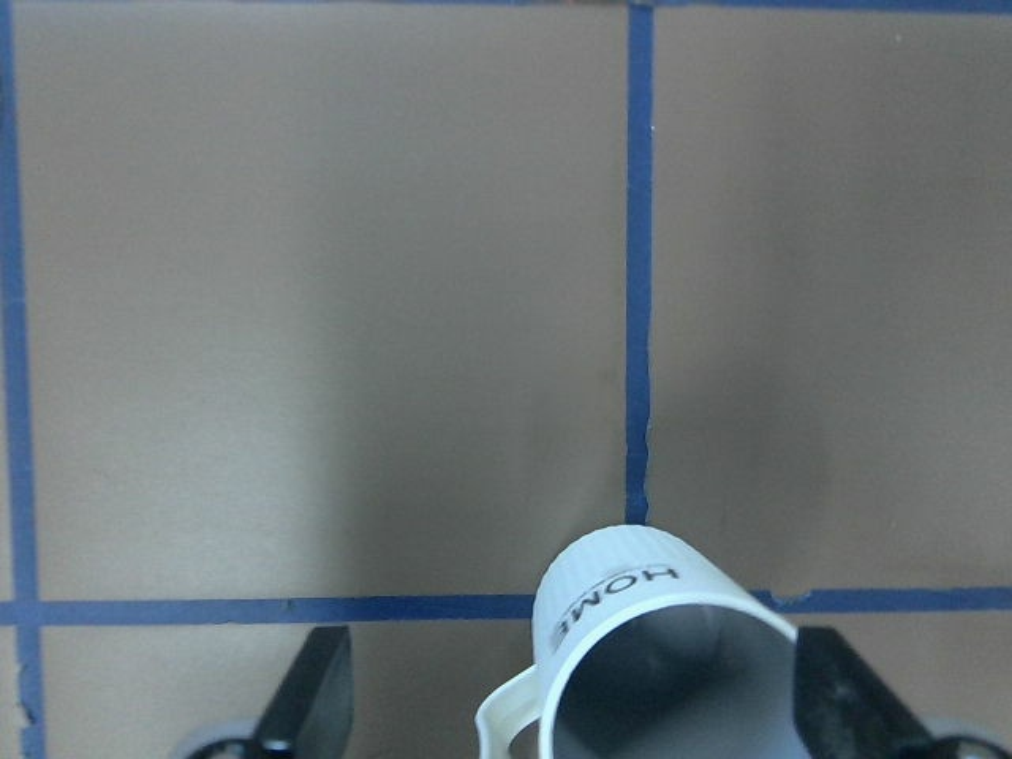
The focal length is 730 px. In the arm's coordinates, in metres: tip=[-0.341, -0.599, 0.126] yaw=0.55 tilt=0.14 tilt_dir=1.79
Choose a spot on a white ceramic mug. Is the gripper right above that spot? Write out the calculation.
White ceramic mug: pixel (661, 663)
Where the gripper would land: (530, 532)
Gap right in the picture ≈ 0.052 m
Gap up in the picture ≈ -0.052 m
Picture right, in the arm's axes = (cos(yaw), sin(yaw)) = (cos(0.55), sin(0.55)) = (0.853, 0.523)
Picture up, in the arm's axes = (-sin(yaw), cos(yaw)) = (-0.523, 0.853)
Move = gap right * picture right + gap up * picture up = 0.052 * (0.853, 0.523) + (-0.052) * (-0.523, 0.853) = (0.072, -0.017) m
New position = tip + move = (-0.341, -0.599) + (0.072, -0.017) = (-0.269, -0.616) m
Length of the move = sqrt(0.072^2 + (-0.017)^2) = 0.074 m
Lined up (within 0.02 m)? 0.074 >= 0.02, so no
